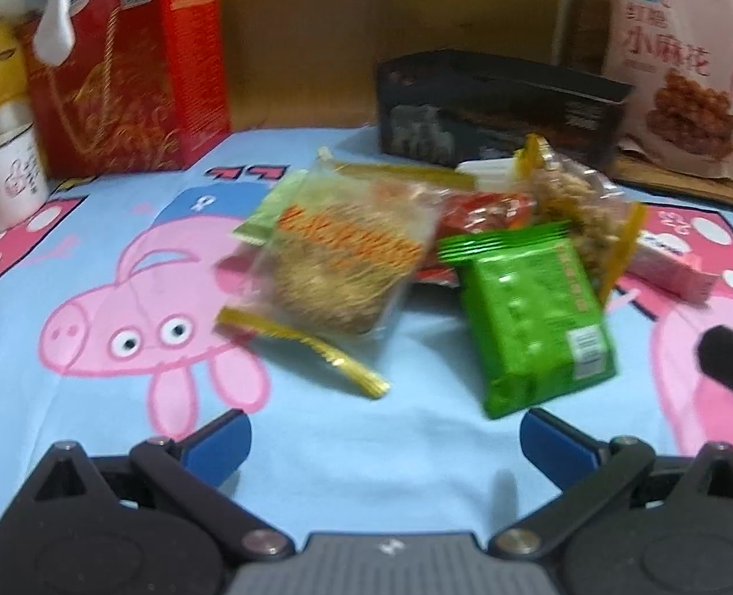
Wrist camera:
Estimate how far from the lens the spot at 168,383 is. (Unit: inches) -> That's 7.0 in.
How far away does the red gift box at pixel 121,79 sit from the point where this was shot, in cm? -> It's about 30.4 cm away.
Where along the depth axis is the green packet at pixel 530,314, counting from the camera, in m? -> Approximately 0.167 m.
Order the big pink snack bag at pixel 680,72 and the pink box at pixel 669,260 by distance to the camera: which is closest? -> The closer one is the pink box.
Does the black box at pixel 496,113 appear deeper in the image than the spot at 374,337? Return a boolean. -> True
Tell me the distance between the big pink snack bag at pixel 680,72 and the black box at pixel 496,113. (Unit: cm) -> 22.9 cm
